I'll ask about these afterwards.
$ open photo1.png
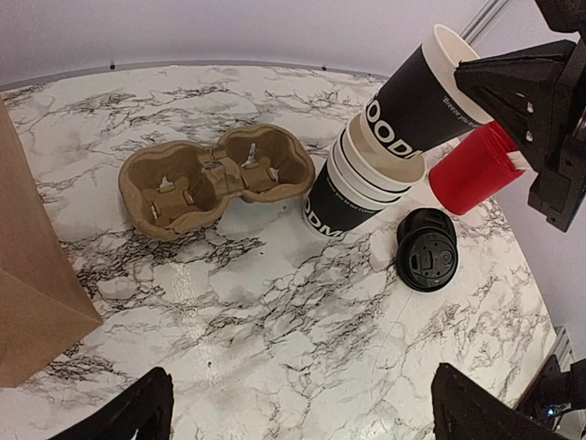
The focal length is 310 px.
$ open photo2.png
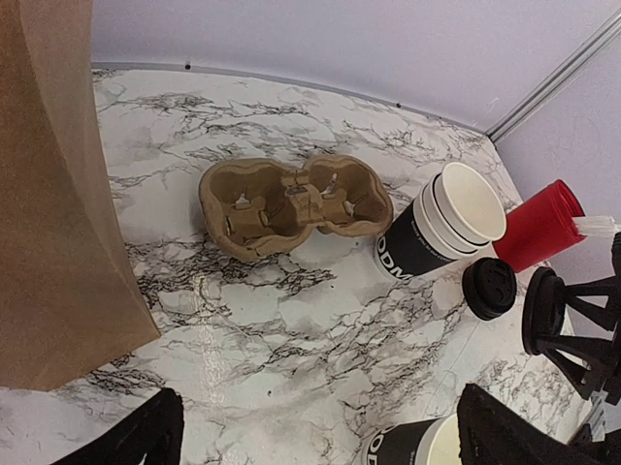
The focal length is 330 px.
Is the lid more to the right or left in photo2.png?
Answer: Right.
